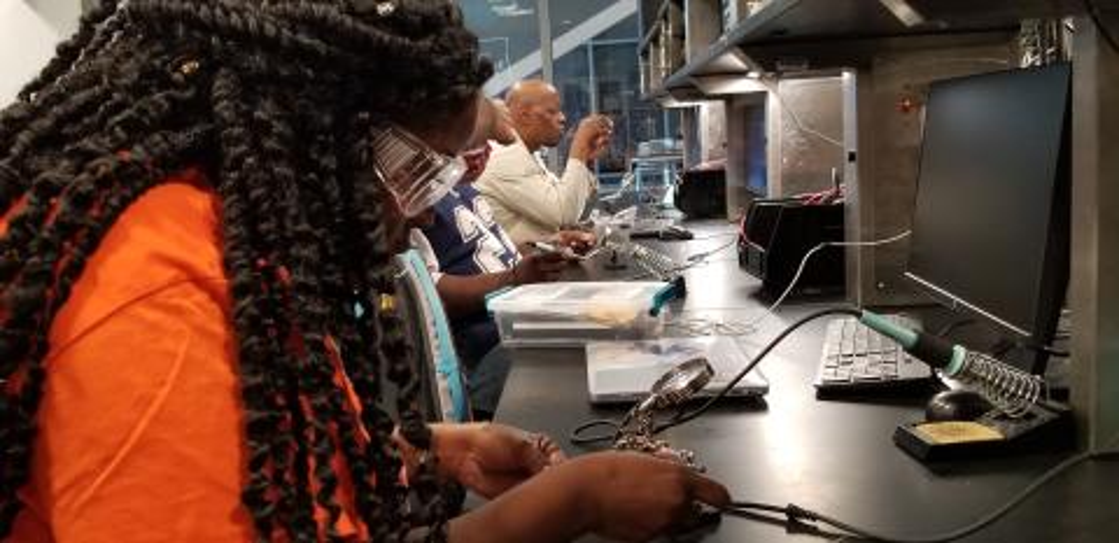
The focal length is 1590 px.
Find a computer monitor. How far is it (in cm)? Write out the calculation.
Pixel: (996, 201)
Edge pixels: (994, 73), (1019, 364)
Size in the image = √((1019 − 994)² + (364 − 73)²) = 292 px
Real size ≈ 35.3 cm
Depth = focal length × real size ÷ size in the image = 1590 × 35.3 ÷ 292 = 192.2 cm
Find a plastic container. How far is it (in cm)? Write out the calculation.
Pixel: (579, 313)
Edge pixels: (495, 318), (674, 294)
Size in the image = √((674 − 495)² + (318 − 294)²) = 181 px
Real size ≈ 27.8 cm
Depth = focal length × real size ÷ size in the image = 1590 × 27.8 ÷ 181 = 244.2 cm
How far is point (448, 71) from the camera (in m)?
1.501
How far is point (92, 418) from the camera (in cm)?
131.1
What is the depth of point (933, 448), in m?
1.692
